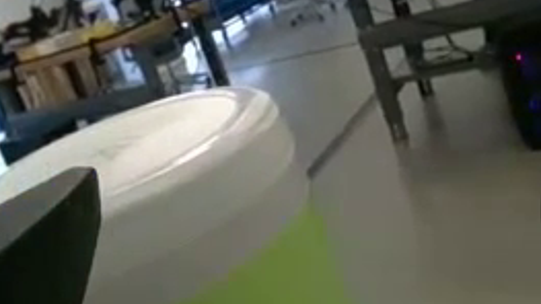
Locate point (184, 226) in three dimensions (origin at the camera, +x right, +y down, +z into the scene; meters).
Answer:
(-0.020, 0.017, 0.161)

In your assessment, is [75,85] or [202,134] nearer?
[202,134]

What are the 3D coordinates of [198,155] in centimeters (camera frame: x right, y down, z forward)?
(-1.8, 0.0, 17.0)

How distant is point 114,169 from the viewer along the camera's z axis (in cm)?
17.9

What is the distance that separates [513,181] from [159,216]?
7.842 ft

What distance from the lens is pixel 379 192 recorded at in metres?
2.67

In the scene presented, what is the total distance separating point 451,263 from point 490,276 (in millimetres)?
145

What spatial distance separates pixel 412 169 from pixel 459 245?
638mm

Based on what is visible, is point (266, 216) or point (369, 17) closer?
point (266, 216)

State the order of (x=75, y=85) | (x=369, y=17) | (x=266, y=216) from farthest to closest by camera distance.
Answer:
(x=75, y=85), (x=369, y=17), (x=266, y=216)

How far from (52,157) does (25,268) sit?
0.14 metres

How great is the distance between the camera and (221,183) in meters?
0.17

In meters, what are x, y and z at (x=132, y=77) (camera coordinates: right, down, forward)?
(-0.771, -0.426, 3.731)

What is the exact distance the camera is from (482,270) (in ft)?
6.54

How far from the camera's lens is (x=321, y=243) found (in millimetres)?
198

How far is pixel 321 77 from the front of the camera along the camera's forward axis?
428.0cm

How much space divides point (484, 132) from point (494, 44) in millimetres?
422

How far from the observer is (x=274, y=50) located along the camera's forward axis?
17.090 ft

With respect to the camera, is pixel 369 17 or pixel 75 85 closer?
pixel 369 17

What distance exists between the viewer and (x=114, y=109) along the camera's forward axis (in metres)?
3.47

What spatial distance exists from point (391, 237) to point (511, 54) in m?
0.84

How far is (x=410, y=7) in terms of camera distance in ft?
10.08

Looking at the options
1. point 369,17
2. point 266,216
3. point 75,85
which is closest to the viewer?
point 266,216
